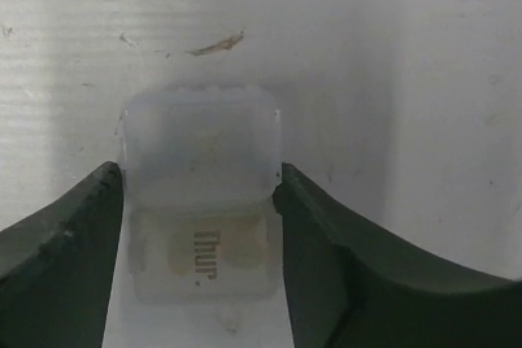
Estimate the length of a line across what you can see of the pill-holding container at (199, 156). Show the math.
Physical span ≈ 3.9 cm
Opposite edges: (126, 195), (272, 193)
Span in the image = √((272 - 126)² + (195 - 193)²) = 146 px
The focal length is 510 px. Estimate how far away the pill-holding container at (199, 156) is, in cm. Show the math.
Depth = focal length × physical span / span in the image = 510 × 3.9 / 146 = 13.6 cm
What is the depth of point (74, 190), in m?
0.118
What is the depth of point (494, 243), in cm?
15.6
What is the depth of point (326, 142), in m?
0.151
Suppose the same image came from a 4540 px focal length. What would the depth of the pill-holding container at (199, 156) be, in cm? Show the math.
Depth = focal length × physical span / span in the image = 4540 × 3.9 / 146 = 121.3 cm
